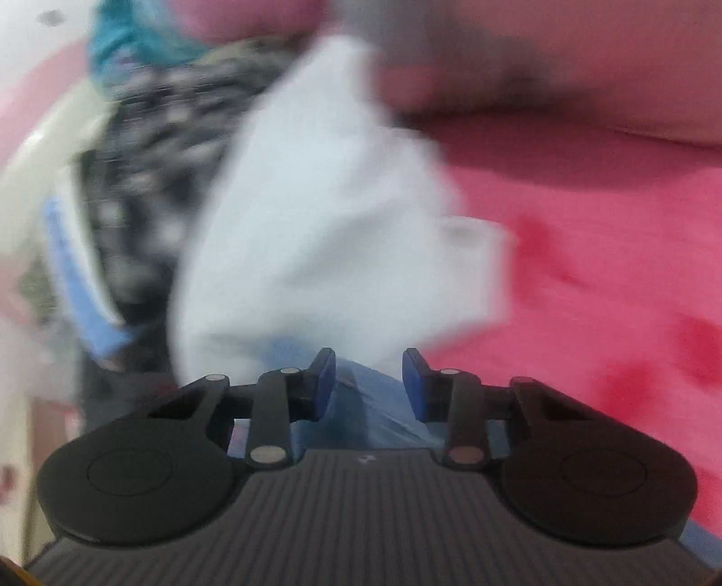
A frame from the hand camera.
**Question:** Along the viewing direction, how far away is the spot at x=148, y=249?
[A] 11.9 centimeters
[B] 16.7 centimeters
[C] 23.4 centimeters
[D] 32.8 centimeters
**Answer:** C

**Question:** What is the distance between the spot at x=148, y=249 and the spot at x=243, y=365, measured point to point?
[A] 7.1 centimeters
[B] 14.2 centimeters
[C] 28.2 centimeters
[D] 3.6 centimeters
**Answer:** B

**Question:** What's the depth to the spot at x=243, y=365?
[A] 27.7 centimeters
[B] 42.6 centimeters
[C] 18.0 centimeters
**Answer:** C

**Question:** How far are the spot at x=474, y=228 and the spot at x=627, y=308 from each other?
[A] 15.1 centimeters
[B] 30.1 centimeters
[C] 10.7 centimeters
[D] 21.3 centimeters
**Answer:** C

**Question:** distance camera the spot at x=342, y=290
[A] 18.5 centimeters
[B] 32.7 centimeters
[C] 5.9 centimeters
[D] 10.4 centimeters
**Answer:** A

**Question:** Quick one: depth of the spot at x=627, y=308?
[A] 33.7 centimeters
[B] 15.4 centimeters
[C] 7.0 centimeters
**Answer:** B

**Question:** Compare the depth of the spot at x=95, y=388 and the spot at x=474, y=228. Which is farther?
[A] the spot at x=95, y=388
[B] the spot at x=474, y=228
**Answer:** A

